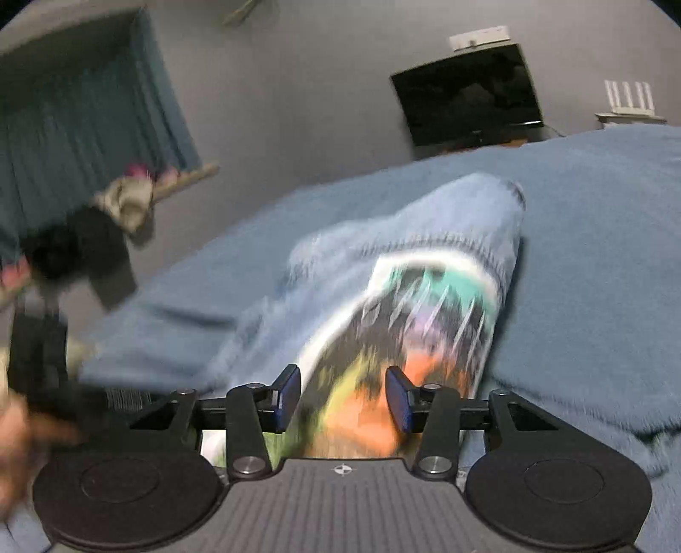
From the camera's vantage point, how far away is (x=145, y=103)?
1507 millimetres

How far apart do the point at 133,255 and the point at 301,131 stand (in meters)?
1.476

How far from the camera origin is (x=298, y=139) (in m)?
2.204

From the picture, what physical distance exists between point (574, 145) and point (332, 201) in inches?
21.46

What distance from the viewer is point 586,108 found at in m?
1.099

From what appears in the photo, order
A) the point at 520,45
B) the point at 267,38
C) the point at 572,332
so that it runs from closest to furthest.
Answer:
the point at 572,332, the point at 520,45, the point at 267,38

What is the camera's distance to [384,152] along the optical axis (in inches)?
75.67

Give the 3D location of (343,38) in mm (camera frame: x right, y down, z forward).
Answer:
(-32, -1670, 1592)

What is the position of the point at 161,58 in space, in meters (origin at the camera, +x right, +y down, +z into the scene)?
(-1.286, -1.626, 1.454)

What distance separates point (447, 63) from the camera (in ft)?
4.275

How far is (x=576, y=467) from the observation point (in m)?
0.046

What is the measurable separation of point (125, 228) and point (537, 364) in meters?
1.998

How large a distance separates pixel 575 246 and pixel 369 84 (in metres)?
1.953

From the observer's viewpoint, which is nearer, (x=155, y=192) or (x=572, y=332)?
(x=572, y=332)

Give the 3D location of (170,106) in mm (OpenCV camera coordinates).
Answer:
(-1183, -1249, 1609)

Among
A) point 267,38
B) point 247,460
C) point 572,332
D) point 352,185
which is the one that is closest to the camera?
point 247,460

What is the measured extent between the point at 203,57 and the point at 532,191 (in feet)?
8.063

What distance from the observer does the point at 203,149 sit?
183.9 centimetres

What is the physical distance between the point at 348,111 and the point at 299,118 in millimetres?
434

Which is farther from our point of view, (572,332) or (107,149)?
(107,149)

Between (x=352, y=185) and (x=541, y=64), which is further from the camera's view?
(x=541, y=64)

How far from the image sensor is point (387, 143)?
73.90 inches

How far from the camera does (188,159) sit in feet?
5.816
